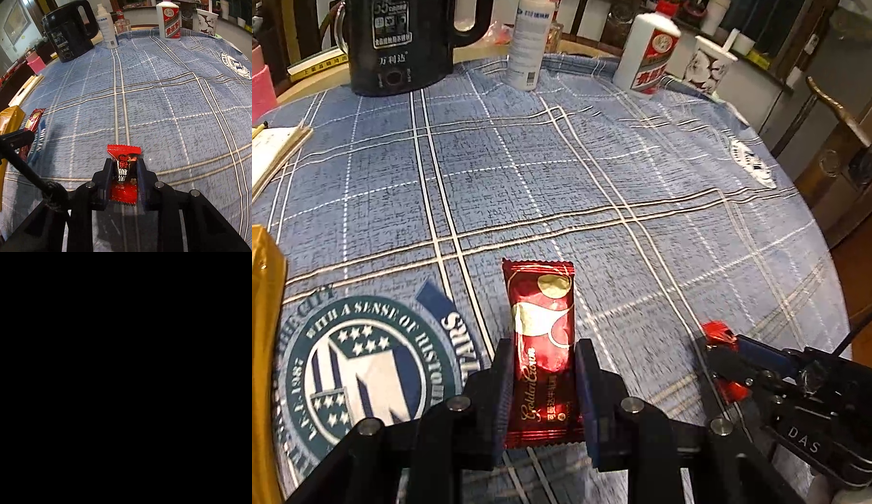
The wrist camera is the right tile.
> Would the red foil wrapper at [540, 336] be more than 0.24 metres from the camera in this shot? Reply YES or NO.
NO.
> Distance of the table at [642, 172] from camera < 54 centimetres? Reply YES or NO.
YES.
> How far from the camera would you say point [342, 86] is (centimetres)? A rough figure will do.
31 centimetres from the camera.
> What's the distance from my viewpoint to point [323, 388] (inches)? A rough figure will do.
Maybe 5 inches.
